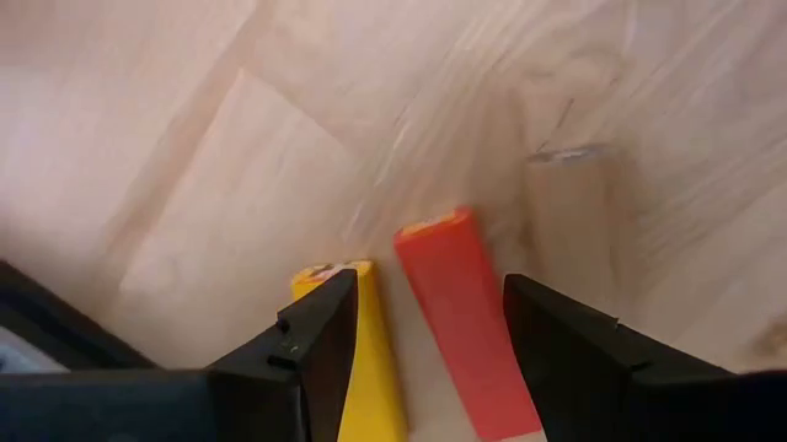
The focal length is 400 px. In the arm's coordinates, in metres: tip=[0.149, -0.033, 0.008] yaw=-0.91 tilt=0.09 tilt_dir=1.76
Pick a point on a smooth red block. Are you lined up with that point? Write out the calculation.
Smooth red block: pixel (466, 322)
Going straight down, the gripper lands at: (433, 291)
Offset right in the image ≈ 0.010 m
Offset up in the image ≈ -0.009 m
Image right, in the arm's axes = (cos(yaw), sin(yaw)) = (cos(-0.91), sin(-0.91)) = (0.614, -0.790)
Image up, in the arm's axes = (-sin(yaw), cos(yaw)) = (0.790, 0.614)
Move = offset right × image right + offset up × image up = 0.010 × (0.614, -0.790) + (-0.009) × (0.790, 0.614) = (-0.001, -0.013) m
Goal = tip + move = (0.149, -0.033) + (-0.001, -0.013) = (0.148, -0.046) m
Length of the move = √((-0.001)² + (-0.013)²) = 0.013 m
Lined up (within 0.02 m)? 0.013 < 0.02, so yes
